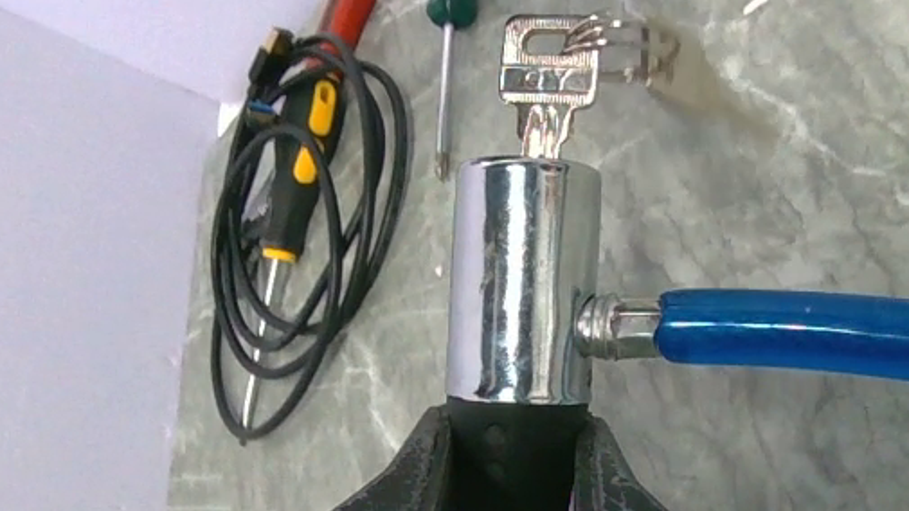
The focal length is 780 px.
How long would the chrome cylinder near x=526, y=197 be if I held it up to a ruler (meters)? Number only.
0.038

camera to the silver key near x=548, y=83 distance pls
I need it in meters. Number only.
0.129

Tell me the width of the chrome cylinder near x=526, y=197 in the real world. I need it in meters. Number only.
0.023

